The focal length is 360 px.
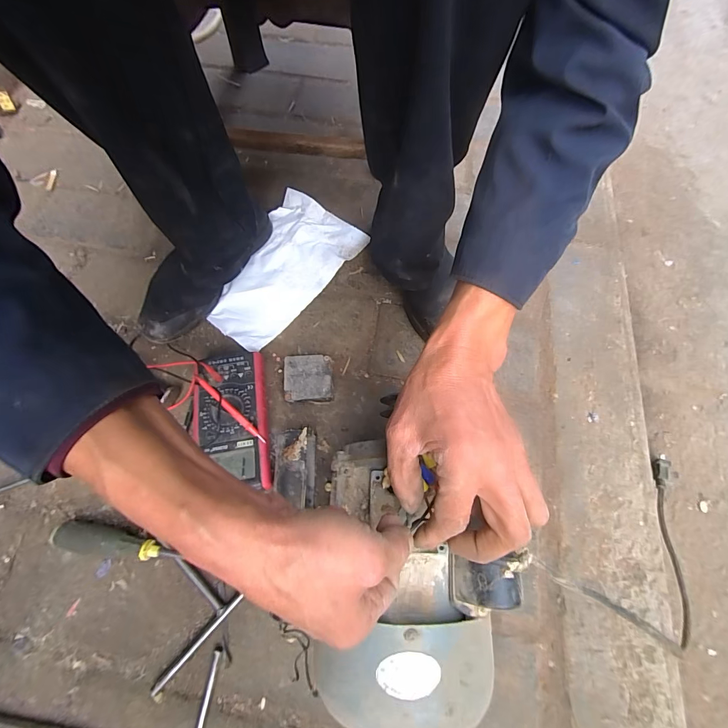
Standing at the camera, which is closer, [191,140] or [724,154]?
[191,140]

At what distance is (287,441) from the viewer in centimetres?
41.9

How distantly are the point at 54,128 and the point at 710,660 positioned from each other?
144.9 centimetres

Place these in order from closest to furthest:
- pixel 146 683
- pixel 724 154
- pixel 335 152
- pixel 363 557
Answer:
pixel 363 557 < pixel 146 683 < pixel 335 152 < pixel 724 154

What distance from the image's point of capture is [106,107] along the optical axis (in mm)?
230

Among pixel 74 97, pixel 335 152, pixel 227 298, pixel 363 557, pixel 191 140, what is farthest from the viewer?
pixel 335 152

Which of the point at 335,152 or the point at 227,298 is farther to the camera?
the point at 335,152

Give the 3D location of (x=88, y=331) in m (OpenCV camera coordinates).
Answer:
(-0.154, -0.018, 0.199)

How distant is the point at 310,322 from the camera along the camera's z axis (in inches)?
20.83

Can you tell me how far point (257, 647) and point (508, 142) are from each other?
526mm

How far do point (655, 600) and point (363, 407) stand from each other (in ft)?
1.29

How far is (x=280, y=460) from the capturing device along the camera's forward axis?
0.41 metres

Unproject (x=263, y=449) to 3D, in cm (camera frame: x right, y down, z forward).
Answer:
(-12.3, 10.4, 43.2)

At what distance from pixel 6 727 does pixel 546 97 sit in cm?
74.3

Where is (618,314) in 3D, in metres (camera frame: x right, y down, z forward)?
(0.384, -0.074, 0.537)

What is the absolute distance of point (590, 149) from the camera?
233mm

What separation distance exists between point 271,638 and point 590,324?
1.914ft

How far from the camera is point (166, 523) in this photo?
0.555 feet

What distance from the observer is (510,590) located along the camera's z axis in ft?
0.83

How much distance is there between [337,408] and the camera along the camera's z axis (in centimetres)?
47.8

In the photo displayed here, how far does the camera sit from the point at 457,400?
235mm

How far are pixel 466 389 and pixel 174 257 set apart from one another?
1.580 feet

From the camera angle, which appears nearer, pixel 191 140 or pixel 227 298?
pixel 191 140
